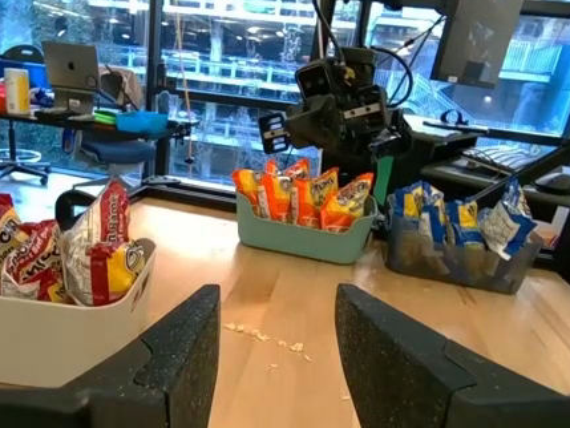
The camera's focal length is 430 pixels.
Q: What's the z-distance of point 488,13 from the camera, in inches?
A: 44.8 inches
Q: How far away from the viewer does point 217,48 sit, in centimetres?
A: 325.6 centimetres
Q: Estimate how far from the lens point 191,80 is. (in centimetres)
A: 332.4 centimetres
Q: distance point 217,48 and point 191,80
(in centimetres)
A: 30.7 centimetres
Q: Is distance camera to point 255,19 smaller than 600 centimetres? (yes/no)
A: Yes
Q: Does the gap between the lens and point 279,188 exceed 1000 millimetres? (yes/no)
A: No
